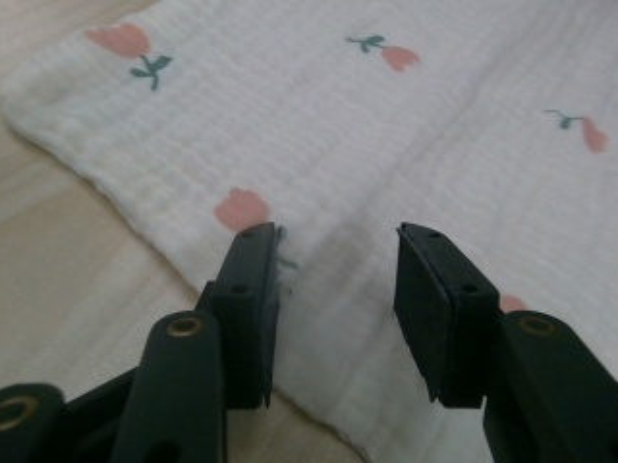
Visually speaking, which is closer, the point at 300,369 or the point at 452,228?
the point at 300,369

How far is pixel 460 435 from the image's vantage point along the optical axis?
110 mm

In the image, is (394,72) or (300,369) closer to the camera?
(300,369)

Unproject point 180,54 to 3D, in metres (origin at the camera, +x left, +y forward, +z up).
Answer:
(0.044, 0.142, 0.061)

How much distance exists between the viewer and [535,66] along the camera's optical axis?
18.7 cm

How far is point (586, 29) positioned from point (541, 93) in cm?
6.4

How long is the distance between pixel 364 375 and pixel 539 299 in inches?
2.56

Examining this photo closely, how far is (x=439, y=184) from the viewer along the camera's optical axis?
0.475 ft

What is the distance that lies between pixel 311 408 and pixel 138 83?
4.36 inches

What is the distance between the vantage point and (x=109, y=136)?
0.122m

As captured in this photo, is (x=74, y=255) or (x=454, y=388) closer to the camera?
(x=454, y=388)

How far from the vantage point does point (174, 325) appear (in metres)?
0.068

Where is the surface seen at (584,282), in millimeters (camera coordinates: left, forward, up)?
(-92, 142, -17)

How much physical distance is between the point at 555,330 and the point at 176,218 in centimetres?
9.3

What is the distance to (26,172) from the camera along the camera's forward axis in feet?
0.366

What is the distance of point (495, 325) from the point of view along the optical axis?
71mm

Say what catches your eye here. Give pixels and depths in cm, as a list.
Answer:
- hem [304, 398]: 10.5 cm

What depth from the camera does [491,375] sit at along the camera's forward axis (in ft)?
0.237
